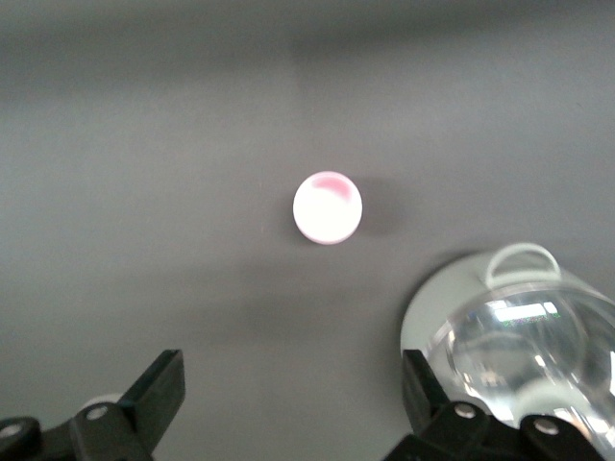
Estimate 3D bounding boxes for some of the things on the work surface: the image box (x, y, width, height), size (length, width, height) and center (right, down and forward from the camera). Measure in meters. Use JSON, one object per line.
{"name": "white round object", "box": [293, 171, 69, 74], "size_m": [0.080, 0.079, 0.068], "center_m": [0.026, -0.031, 0.460]}

